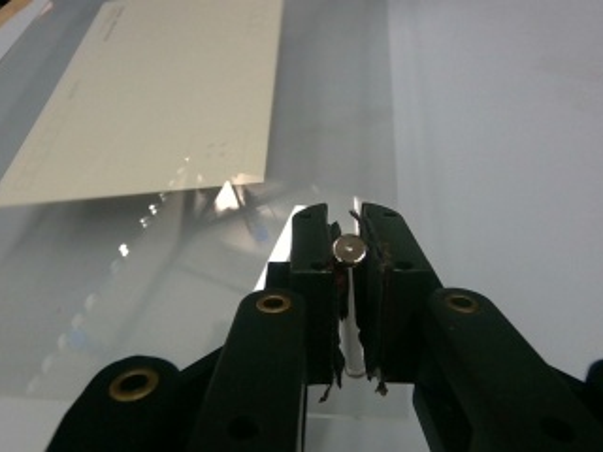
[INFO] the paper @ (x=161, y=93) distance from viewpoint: 21.7 centimetres
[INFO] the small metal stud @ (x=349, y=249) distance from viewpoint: 9.2 centimetres
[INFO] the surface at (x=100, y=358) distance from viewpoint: 18.0 centimetres
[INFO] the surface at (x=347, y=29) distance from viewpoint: 28.5 centimetres
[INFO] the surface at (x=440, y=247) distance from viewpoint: 18.0 centimetres
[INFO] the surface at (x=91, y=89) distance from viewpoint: 23.0 centimetres
